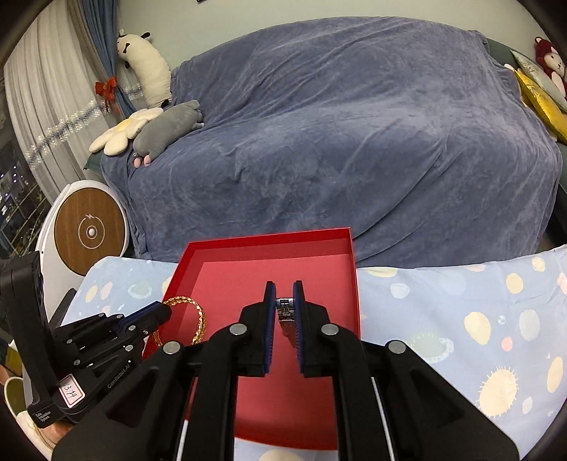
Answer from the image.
Find the distance between the spot at pixel (304, 77) and the camera. Use mm. Leave out the unit.
797
Find the distance between the spot at pixel (129, 88) and the camera. Use mm. Leave out the unit.
1161
Find the distance between the spot at pixel (167, 323) and the camera. Use mm. Leave out the unit.
244
Find the distance between the spot at pixel (324, 382) and the camera. Use mm. Leave out the unit.
180
Find the distance between the spot at pixel (313, 249) and the camera. Use mm. Leave out the unit.
290
Find the distance between the spot at pixel (288, 279) and the camera. Use mm. Leave out the unit.
282
Camera-to-spot at pixel (363, 284) range? Use mm. Leave out the unit.
250
